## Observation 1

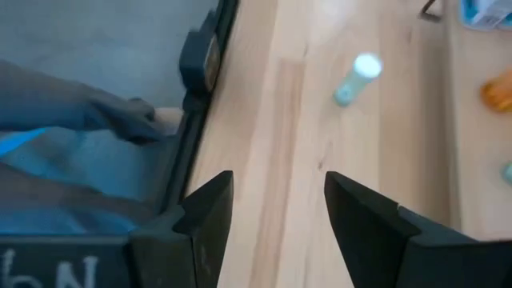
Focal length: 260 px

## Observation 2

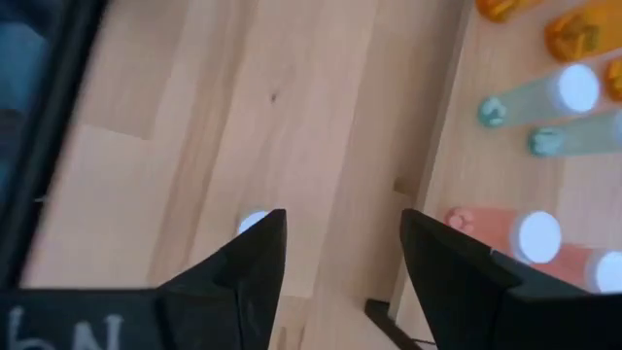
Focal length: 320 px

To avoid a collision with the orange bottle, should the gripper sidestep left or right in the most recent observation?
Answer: left
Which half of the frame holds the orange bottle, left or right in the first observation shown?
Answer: right
